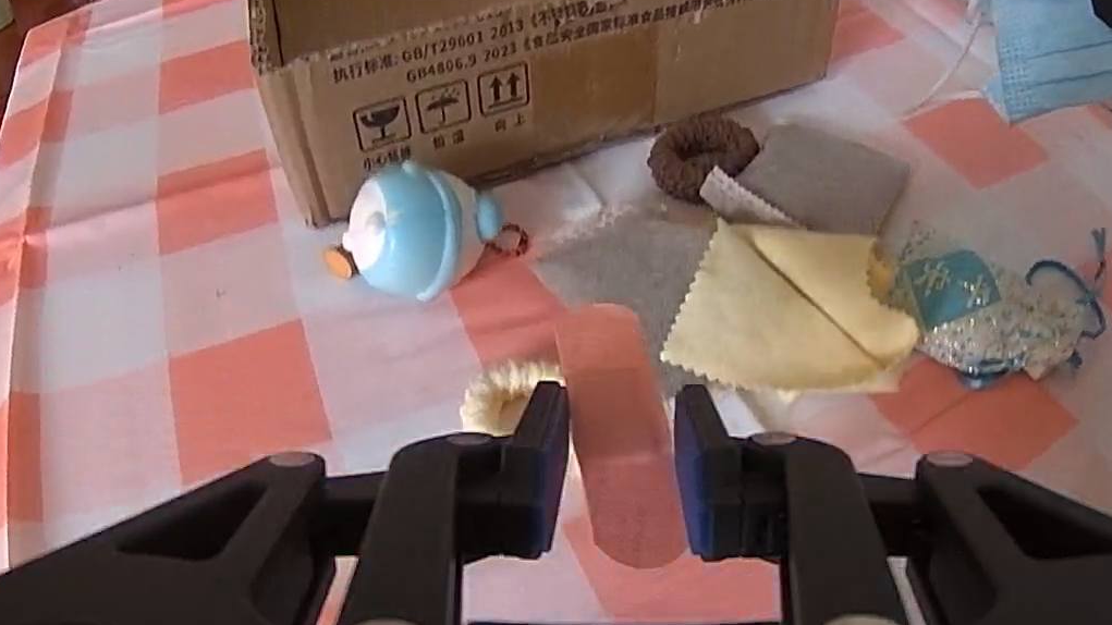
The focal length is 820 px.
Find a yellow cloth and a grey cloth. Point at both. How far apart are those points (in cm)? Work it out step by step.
Yellow cloth: pixel (781, 306), depth ≈ 25.9 cm
Grey cloth: pixel (829, 183), depth ≈ 31.0 cm
Offset in the image plane ≈ 5.0 cm
Depth offset = 31.0 − 25.9 = 5.1 cm
Total distance = √(offset in the image plane² + depth offset²) = √(5.0² + 5.1²) = 7.1 cm
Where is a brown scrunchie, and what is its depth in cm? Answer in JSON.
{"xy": [701, 144], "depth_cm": 34.9}
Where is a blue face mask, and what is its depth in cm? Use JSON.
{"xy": [1059, 56], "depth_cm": 25.0}
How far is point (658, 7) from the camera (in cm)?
31.7
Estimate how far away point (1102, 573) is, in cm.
6.3
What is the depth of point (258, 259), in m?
0.302
